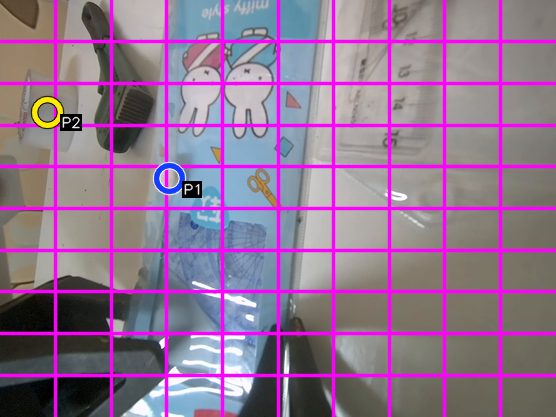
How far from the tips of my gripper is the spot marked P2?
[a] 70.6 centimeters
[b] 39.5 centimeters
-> [b]
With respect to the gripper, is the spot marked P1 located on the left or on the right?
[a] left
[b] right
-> [a]
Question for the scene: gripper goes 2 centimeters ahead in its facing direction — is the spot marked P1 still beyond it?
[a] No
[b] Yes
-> [b]
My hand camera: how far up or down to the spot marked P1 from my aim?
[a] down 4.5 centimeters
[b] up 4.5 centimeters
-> [b]
